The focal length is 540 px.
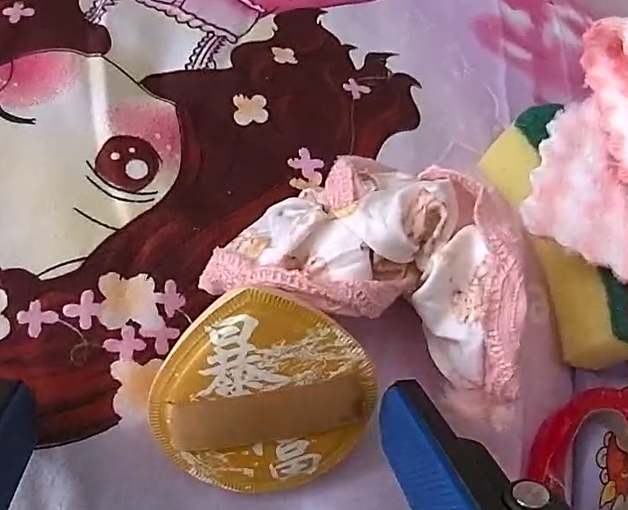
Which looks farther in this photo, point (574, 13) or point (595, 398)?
point (574, 13)

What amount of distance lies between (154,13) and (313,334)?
0.436ft

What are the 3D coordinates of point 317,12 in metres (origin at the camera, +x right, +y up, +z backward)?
(0.005, 0.098, -0.202)

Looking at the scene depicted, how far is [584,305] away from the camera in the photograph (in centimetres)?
16.0

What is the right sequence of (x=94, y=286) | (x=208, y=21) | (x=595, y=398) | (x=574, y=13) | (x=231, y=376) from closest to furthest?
(x=231, y=376) < (x=94, y=286) < (x=595, y=398) < (x=208, y=21) < (x=574, y=13)

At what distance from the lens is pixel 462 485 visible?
0.083 metres

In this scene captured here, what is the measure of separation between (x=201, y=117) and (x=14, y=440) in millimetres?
111

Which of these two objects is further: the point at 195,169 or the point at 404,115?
the point at 404,115

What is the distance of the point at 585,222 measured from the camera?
0.154 metres

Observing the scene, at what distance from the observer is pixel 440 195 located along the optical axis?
12.4 cm

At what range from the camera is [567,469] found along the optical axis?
6.14 inches

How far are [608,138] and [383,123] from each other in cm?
8.2

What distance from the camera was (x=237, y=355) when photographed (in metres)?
0.108

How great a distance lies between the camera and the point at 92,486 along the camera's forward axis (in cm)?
11.1

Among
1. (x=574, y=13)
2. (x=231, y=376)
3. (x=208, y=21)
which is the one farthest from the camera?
(x=574, y=13)

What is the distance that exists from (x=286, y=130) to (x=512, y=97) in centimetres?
11.8

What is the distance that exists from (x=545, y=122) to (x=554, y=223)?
0.127ft

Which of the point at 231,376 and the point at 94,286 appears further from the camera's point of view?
the point at 94,286

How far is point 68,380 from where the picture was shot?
0.387 feet

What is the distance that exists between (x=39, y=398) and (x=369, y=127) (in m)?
0.136

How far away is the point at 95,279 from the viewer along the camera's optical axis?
130 millimetres

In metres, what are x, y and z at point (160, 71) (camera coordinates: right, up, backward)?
(-0.049, 0.061, -0.163)

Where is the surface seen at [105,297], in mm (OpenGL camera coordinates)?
(-53, -11, -129)
